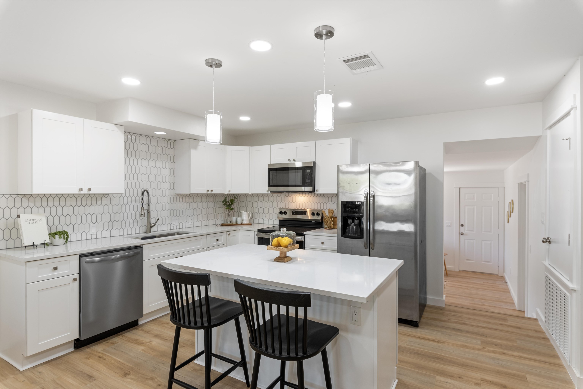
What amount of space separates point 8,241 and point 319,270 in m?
2.96

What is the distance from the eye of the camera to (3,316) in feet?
9.12

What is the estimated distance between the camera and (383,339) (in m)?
2.07

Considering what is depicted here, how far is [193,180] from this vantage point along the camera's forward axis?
14.9 ft

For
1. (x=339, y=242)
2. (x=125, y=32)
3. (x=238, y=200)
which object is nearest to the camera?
(x=125, y=32)

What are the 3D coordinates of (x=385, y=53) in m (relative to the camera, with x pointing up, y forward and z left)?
(1.05, 2.39, -0.70)

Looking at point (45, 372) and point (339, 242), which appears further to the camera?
point (339, 242)

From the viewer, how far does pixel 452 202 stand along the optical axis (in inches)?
316

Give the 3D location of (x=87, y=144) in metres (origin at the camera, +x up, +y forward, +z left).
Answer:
(0.52, 3.31, 2.11)

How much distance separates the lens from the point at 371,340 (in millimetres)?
1946

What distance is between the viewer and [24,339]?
2615mm

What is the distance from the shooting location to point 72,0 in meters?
1.73

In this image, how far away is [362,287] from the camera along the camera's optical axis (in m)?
1.80

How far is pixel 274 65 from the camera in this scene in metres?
2.60

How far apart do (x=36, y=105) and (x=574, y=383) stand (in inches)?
208

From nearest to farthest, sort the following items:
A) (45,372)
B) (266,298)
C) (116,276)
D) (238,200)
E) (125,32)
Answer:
(266,298) → (125,32) → (45,372) → (116,276) → (238,200)

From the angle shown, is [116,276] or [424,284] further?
[424,284]

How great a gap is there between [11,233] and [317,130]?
10.1 ft

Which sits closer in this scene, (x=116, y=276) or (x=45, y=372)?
(x=45, y=372)

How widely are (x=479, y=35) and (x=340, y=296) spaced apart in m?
1.91

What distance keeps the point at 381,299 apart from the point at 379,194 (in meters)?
1.81

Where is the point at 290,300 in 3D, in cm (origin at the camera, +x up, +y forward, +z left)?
(-52, 157, 0)

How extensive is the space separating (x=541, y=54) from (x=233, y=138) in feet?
14.8
